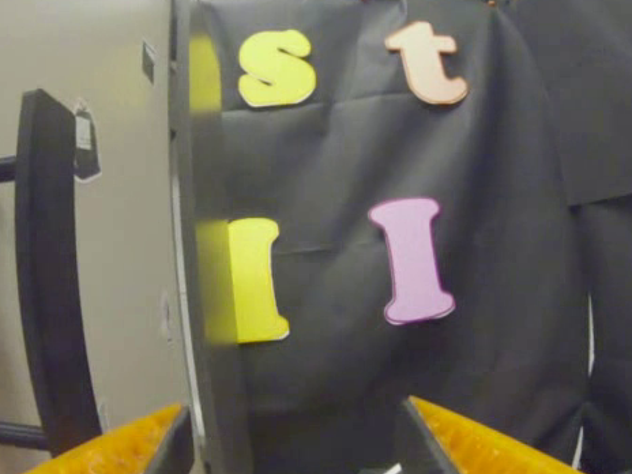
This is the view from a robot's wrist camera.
Question: which one closer to camera, the surface at (87, 78) or the surface at (504, 334)?
A) the surface at (504, 334) B) the surface at (87, 78)
Answer: B) the surface at (87, 78)

Question: which one closer to camera, the surface at (628, 323) or the surface at (500, 429)?
A) the surface at (628, 323) B) the surface at (500, 429)
Answer: A) the surface at (628, 323)

Question: quick q: the surface at (518, 297) under 160 cm from the cam?
A) No B) Yes
Answer: B) Yes

Question: I want to know how far the surface at (292, 239) is from the camera.
A) 89.6 cm B) 180.6 cm
Answer: A) 89.6 cm

Question: distance from camera to the surface at (315, 315)?
A) 174.2 cm B) 353.1 cm C) 85.9 cm
Answer: C) 85.9 cm

Question: What distance is there between the surface at (500, 429) and the surface at (87, 78)?
A) 99.3 cm B) 331.2 cm C) 54.4 cm D) 181.4 cm
Answer: A) 99.3 cm

